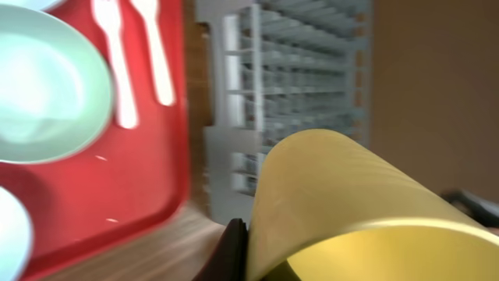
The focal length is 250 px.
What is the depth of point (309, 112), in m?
0.59
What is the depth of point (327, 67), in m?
0.61
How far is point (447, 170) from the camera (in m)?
0.63
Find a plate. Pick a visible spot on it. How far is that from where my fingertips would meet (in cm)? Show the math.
Where the fingertips would meet: pixel (247, 230), depth ≈ 9.5 cm
Plate: pixel (56, 86), depth ≈ 24.2 cm
Forward = object depth − fingertip depth = 24.2 − 9.5 = 14.7 cm
Right of the fingertips ≈ -18.6 cm
Down from the fingertips ≈ -8.7 cm
Distance = √(forward² + right² + down²) = √(14.7² + (-18.6)² + (-8.7)²) = 25.3 cm
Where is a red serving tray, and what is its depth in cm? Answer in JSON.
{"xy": [96, 200], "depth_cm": 28.0}
